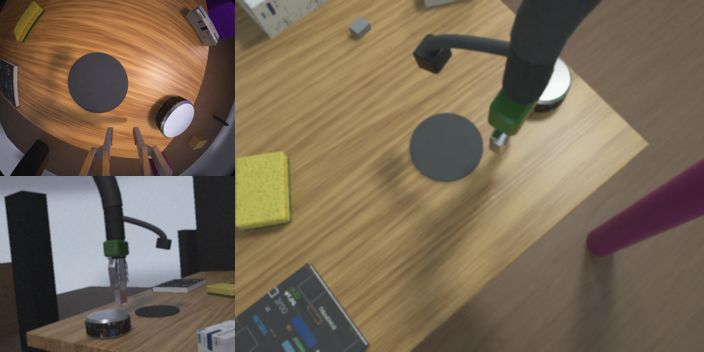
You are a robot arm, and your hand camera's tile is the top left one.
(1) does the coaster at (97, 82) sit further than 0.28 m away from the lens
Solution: No.
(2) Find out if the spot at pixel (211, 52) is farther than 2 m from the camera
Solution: No.
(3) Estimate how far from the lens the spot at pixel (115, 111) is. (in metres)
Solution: 0.158 m.
